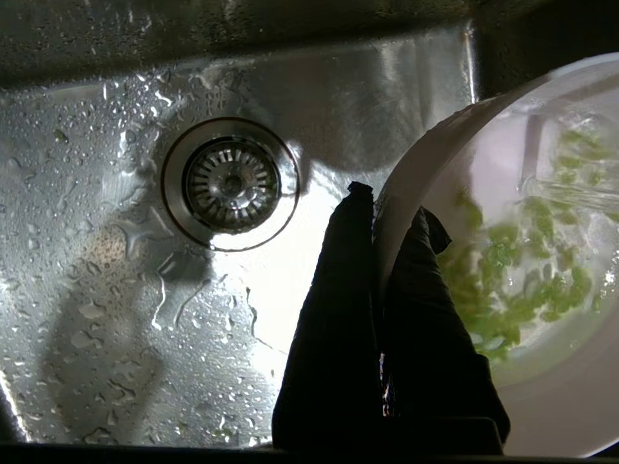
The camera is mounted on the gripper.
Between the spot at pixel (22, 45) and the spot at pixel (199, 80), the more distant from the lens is the spot at pixel (199, 80).
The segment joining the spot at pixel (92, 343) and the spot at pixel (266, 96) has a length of 11.0 inches.
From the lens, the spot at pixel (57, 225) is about 14.5 inches away.
